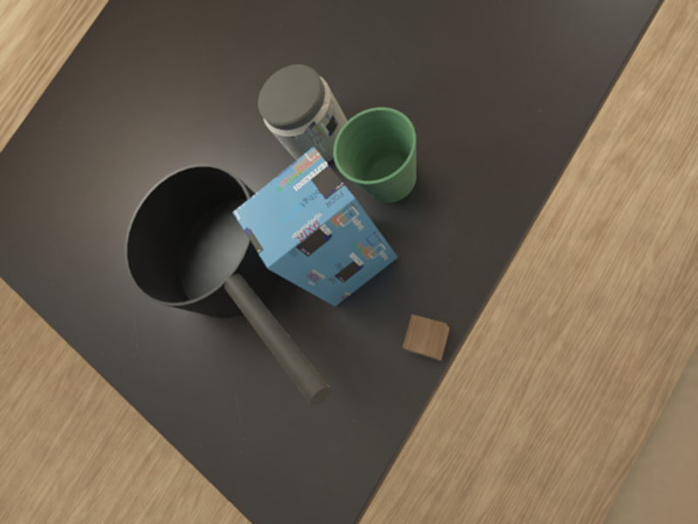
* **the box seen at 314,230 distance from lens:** 374 mm.
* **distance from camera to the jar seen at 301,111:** 502 mm.
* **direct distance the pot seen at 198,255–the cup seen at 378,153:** 275 mm.
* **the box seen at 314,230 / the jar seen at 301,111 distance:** 193 mm.
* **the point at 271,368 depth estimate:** 533 mm.
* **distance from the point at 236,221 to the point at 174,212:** 78 mm.
